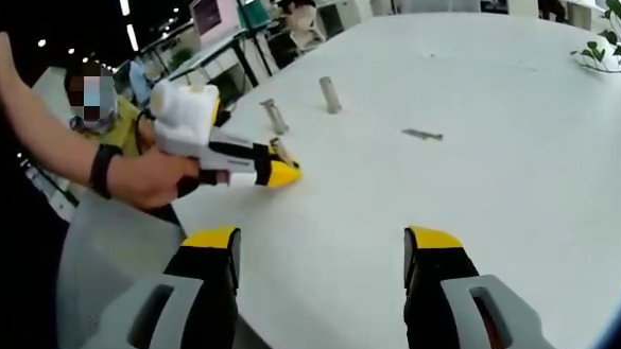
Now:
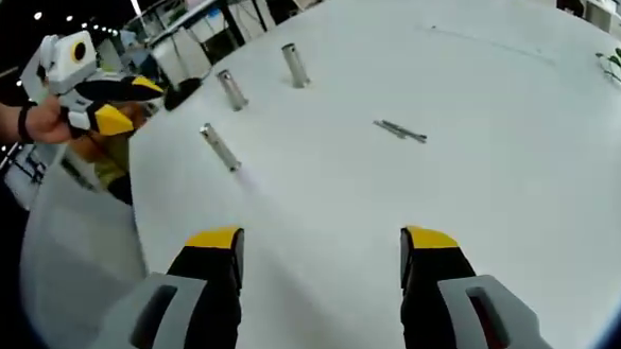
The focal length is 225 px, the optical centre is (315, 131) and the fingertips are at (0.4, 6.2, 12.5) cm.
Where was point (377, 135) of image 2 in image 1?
[405, 143]
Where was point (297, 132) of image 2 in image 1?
[343, 145]
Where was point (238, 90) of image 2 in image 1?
[280, 117]
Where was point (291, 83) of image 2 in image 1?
[326, 110]
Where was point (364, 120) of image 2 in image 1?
[394, 131]
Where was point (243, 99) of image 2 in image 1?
[285, 125]
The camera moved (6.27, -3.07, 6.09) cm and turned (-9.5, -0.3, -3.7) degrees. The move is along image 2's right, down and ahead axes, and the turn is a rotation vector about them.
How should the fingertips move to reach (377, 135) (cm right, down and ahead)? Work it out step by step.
In image 1: (405, 143)
Lens distortion: too large to triangulate
Depth by eye ≈ 21.7 cm
Right of the camera ≈ 6.2 cm
Down from the camera ≈ 0.4 cm
Offset = (right, down, depth) - fingertips = (6.2, 0.4, 21.7) - (0.4, 6.2, 12.5) = (5.8, -5.8, 9.2) cm
Between the fingers? no
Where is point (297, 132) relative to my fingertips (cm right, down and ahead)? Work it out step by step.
In image 1: (343, 145)
Lens distortion: small
Corrected for the turn = (343, 145) rotated by (9.5, 0.3, 3.7) degrees = (345, 109)
Disparity in x = 345 - 297 = 48 px
Pixels from centre = 345 - 315 = 30 px
Depth = (focal length · move right - pixels from centre · move ahead) / disparity = (225 · 6.27 - 30 · 6.09) / 48 = (1410.75 - 182.7) / 48 = 1228.05 / 48 = 25.6 cm
Right of the camera = (x - centre x) · depth / focal length = (297 - 315) · 25.6 / 225 = -2.0 cm
Down from the camera = (y - centre y) · depth / focal length = (132 - 131) · 25.6 / 225 = 0.1 cm
Offset = (right, down, depth) - fingertips = (-2.0, 0.1, 25.6) - (0.4, 6.2, 12.5) = (-2.4, -6.1, 13.1) cm
Between the fingers? no
